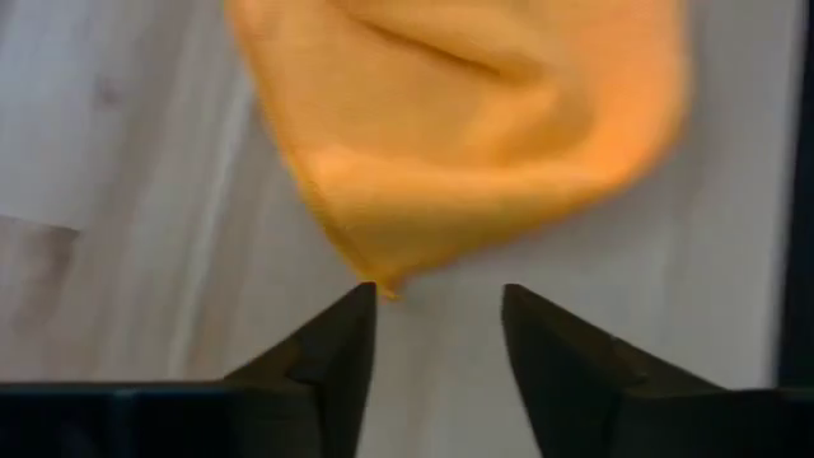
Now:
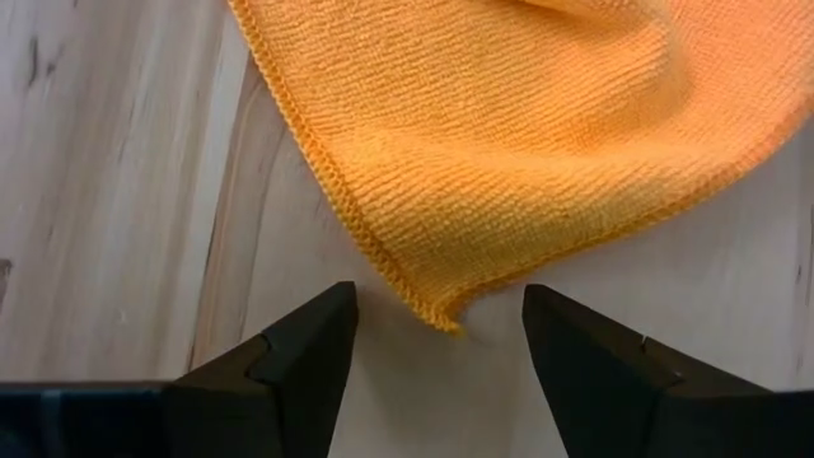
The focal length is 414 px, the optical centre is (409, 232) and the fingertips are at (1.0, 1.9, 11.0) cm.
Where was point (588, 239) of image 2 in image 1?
[503, 234]
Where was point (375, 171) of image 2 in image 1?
[342, 180]
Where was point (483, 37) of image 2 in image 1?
[427, 84]
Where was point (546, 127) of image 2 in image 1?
[475, 150]
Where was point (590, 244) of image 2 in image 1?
[504, 237]
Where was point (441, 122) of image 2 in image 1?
[393, 145]
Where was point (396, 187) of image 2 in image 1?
[357, 192]
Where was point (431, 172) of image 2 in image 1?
[385, 182]
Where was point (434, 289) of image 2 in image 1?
[383, 267]
